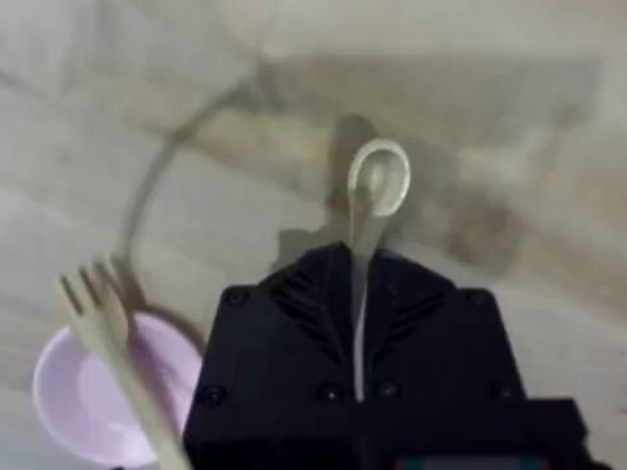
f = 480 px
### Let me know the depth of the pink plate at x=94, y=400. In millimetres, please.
around 242 millimetres

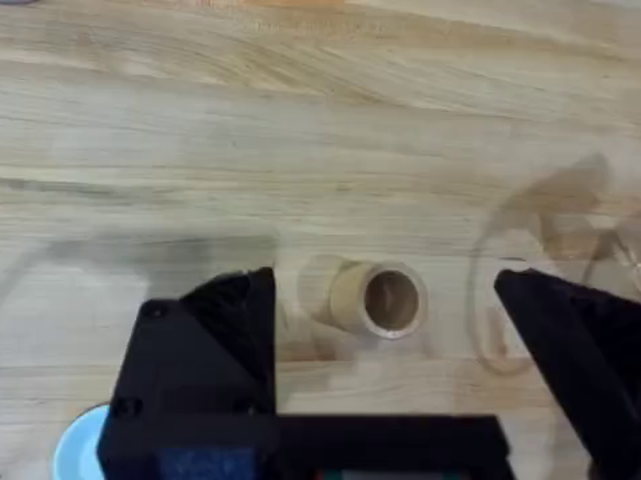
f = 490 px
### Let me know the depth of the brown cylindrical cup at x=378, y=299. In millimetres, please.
around 405 millimetres

